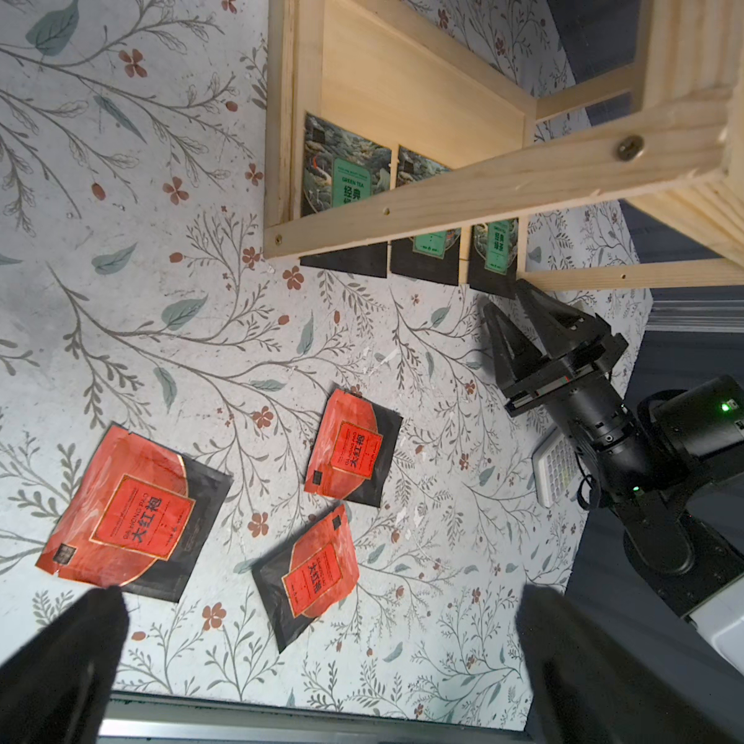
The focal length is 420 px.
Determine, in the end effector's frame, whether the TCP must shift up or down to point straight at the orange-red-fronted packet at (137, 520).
down
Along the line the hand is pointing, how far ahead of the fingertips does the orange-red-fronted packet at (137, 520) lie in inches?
5
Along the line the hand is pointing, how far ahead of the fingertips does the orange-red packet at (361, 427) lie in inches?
9
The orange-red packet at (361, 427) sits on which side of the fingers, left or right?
right
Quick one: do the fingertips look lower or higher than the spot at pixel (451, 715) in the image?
higher
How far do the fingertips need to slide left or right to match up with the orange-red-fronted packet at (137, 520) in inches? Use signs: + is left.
+4
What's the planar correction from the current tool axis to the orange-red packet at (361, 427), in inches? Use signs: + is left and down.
[-1, +4]
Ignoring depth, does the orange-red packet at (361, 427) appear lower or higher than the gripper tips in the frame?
higher
